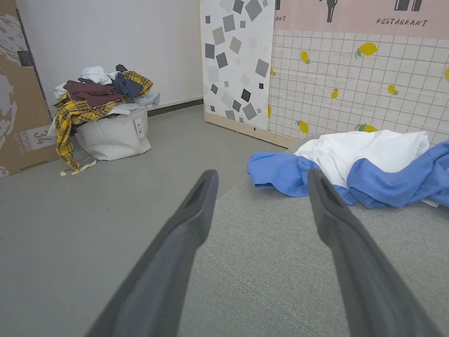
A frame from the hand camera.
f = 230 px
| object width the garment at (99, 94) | 102 mm. |
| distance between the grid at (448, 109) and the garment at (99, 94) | 1453 mm. |
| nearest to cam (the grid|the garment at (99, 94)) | The grid. |
